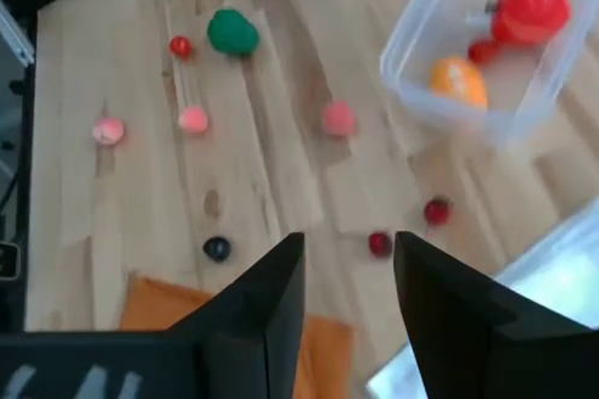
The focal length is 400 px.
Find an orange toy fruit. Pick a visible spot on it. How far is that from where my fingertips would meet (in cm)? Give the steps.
Where the fingertips would meet: at (355, 248), depth ~ 10.9 cm
Orange toy fruit: at (457, 77), depth ~ 32.4 cm
Ahead = object depth - fingertip depth = 32.4 - 10.9 = 21.5 cm
Right of the fingertips ~ 10.4 cm
Down from the fingertips ~ -10.4 cm
Straight-line distance = sqrt(ahead**2 + right**2 + down**2) = sqrt(21.5**2 + 10.4**2 + (-10.4)**2) = 26.0 cm
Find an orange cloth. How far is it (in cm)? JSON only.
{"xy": [158, 301], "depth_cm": 38.5}
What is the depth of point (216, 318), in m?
0.061
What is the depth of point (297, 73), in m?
0.424
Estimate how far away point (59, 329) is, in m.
0.434
